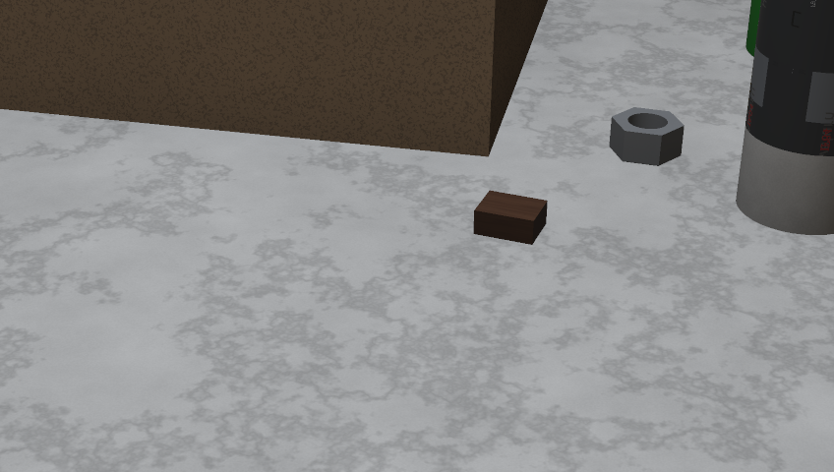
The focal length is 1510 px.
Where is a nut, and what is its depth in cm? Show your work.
Pixel: (646, 136)
Endpoints: (610, 132), (682, 140)
Apparent size = √((682 − 610)² + (140 − 132)²) = 72 px
Physical size ≈ 3.6 cm
Depth = focal length × physical size / apparent size = 1510 × 3.6 / 72 = 75.5 cm
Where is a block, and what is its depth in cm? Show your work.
Pixel: (510, 217)
Endpoints: (474, 211), (545, 223)
Apparent size = √((545 − 474)² + (223 − 211)²) = 72 px
Physical size ≈ 3.3 cm
Depth = focal length × physical size / apparent size = 1510 × 3.3 / 72 = 69.2 cm
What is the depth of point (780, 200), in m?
0.693
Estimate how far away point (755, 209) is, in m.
0.705
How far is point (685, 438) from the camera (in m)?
0.552
